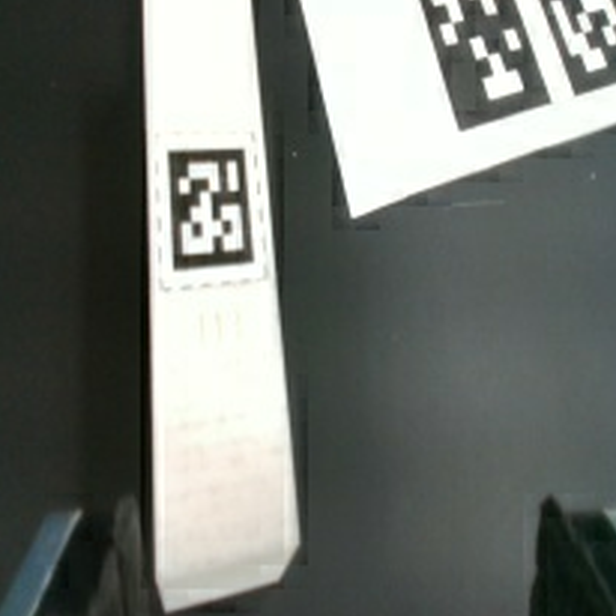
Input: For this photo, is pixel column 584, row 372 or pixel column 593, row 73 closer to the camera? Reply in plain English.
Output: Between pixel column 584, row 372 and pixel column 593, row 73, the one that comes first in depth is pixel column 584, row 372.
Input: Say how far pixel column 584, row 372 is from pixel column 288, row 375. (Unit: centimetres) Reply in plain English.
Output: The direct distance between pixel column 584, row 372 and pixel column 288, row 375 works out to 10.8cm.
Input: Compare the depth of pixel column 288, row 375 and pixel column 309, row 13. Which is farther? Reply in plain English.
Output: In terms of distance to the camera, between pixel column 288, row 375 and pixel column 309, row 13 the larger belongs to pixel column 309, row 13.
Input: how about pixel column 462, row 133, is it farther than 30cm from the camera
Reply YES or NO.
Output: NO.
Input: What's the camera's distance to pixel column 19, row 318, in centimetres? Reply in plain English.
Output: Pixel column 19, row 318 has a depth from the camera of 13.7cm.
Input: Depth to pixel column 64, row 136, please. (Unit: centimetres) Reply in plain English.
Output: The camera depth at pixel column 64, row 136 is 15.4cm.
Input: Work out how far pixel column 462, row 133 is from pixel column 19, row 318. (Unit: centimetres) Reply in plain English.
Output: A string stretched from pixel column 462, row 133 to pixel column 19, row 318 would measure 15.8cm.
